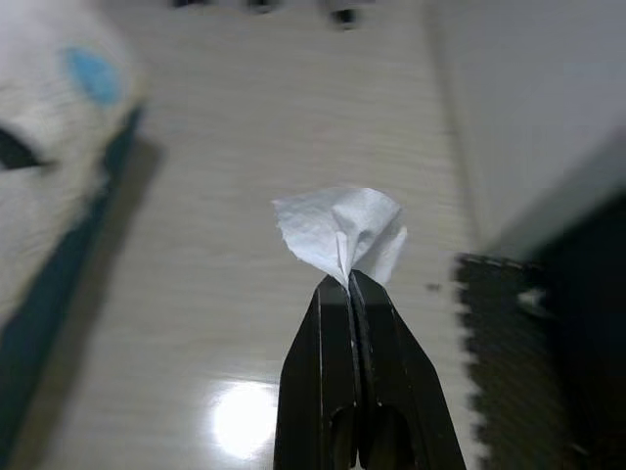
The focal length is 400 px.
Would you say point (144,310) or the crumpled white tissue at (339,231) is farther from the camera?
[A] the crumpled white tissue at (339,231)
[B] point (144,310)
B

What is the true 3D distance from the black foam mat at (528,352) to point (365,211)?
[A] 0.89 metres
[B] 1.92 metres
[C] 0.41 metres
A

i need the depth for point (330,427)
[A] 0.12 metres
[B] 0.06 metres
[C] 0.02 metres
[D] 0.03 metres
B

